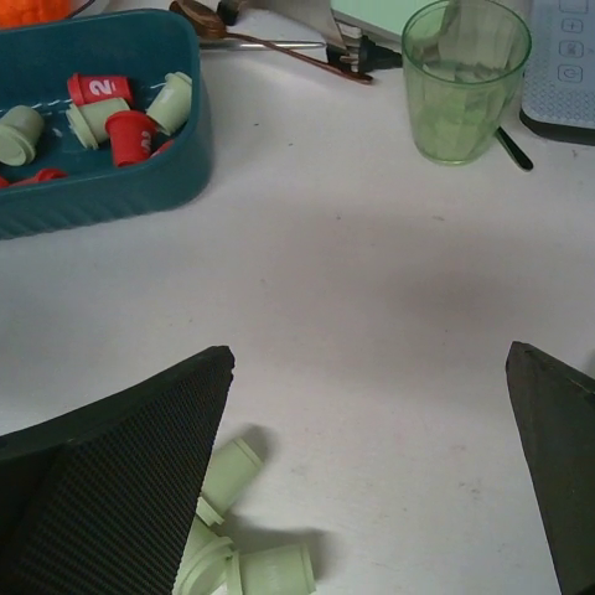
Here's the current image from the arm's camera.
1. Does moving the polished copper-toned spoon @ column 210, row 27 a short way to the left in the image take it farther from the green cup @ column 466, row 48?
Yes.
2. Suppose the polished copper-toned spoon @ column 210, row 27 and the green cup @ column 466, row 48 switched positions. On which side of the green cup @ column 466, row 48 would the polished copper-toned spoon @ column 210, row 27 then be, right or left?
Right.
